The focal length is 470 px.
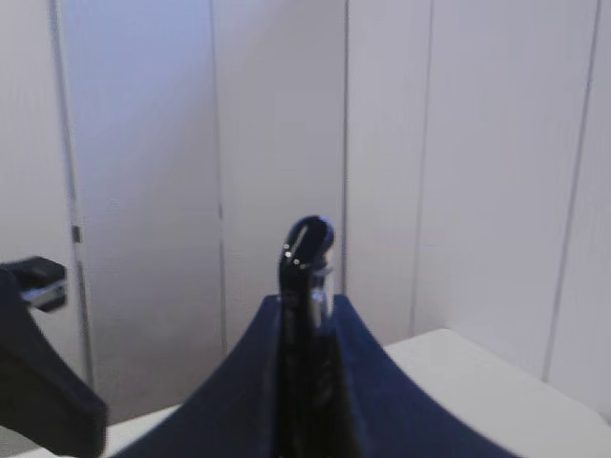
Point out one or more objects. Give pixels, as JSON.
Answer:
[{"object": "clear pen", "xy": [303, 259]}]

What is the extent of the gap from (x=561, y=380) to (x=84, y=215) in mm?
802

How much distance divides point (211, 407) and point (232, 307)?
3.075 feet

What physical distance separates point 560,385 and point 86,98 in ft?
2.829

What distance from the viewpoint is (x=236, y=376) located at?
0.081 m

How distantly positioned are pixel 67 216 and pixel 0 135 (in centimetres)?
15.6

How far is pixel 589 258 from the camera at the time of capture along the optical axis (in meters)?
0.643

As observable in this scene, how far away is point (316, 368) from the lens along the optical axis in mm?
94

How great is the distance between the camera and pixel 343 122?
3.326 feet

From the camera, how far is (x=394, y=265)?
0.976m

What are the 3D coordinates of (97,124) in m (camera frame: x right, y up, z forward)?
(-0.347, 0.144, 0.781)

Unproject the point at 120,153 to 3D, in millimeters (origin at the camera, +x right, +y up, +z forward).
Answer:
(-321, 101, 808)

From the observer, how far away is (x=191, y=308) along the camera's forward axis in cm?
93.7

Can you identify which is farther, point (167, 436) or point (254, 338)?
point (254, 338)

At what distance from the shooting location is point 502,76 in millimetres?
706

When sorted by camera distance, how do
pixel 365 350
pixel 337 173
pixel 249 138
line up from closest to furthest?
pixel 365 350
pixel 249 138
pixel 337 173

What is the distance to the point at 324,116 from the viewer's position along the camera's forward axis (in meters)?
0.987

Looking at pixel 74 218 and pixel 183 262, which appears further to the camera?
pixel 183 262
